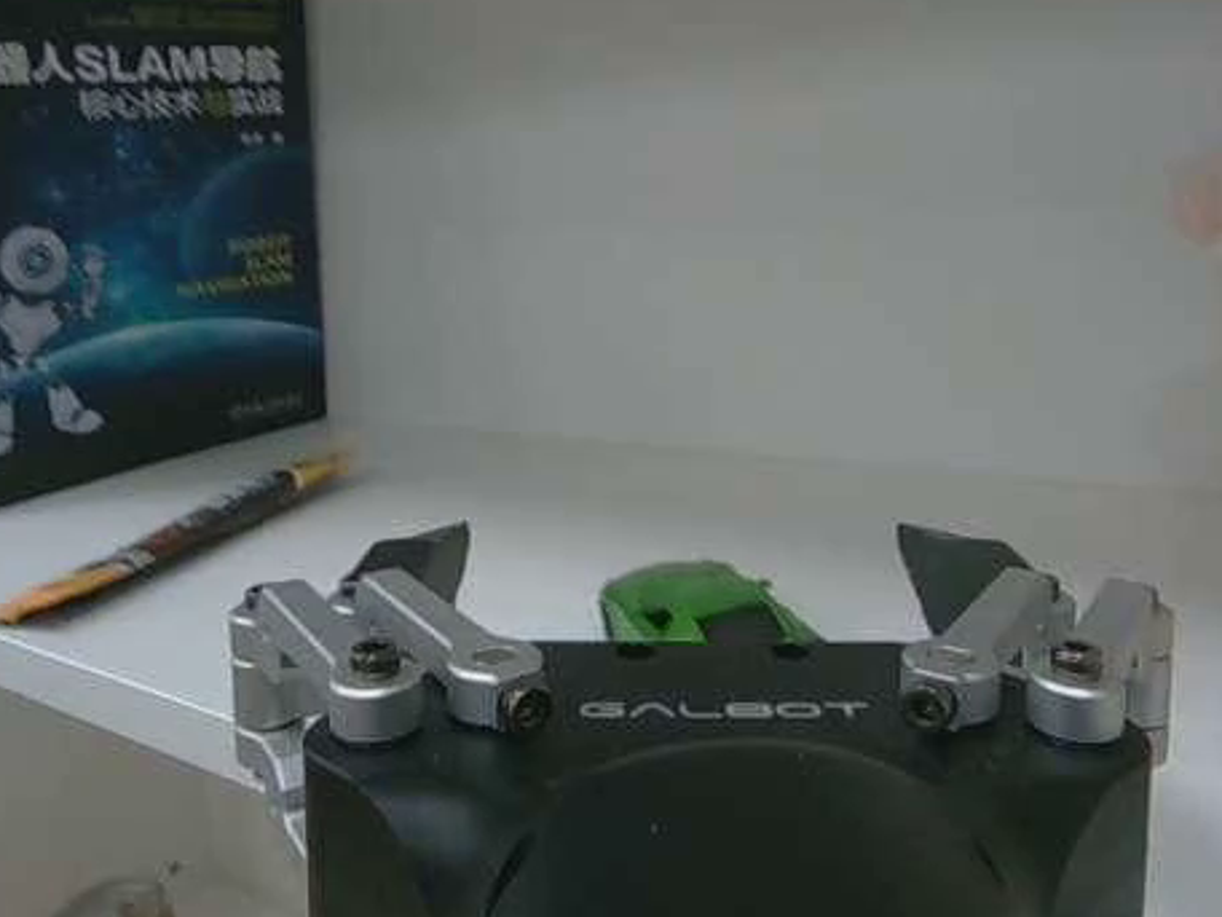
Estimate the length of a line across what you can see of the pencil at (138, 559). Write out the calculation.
True size ≈ 14.2 cm
Edges: (3, 626), (345, 458)
Apparent size = √((345 - 3)² + (626 - 458)²) = 381 px
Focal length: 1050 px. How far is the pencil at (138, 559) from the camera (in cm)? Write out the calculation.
Depth = focal length × true size / apparent size = 1050 × 14.2 / 381 = 39.1 cm
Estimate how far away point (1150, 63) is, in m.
0.333
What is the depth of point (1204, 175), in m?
0.226
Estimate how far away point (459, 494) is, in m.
0.426
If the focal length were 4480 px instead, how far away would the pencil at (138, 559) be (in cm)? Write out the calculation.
Depth = focal length × true size / apparent size = 4480 × 14.2 / 381 = 167.0 cm
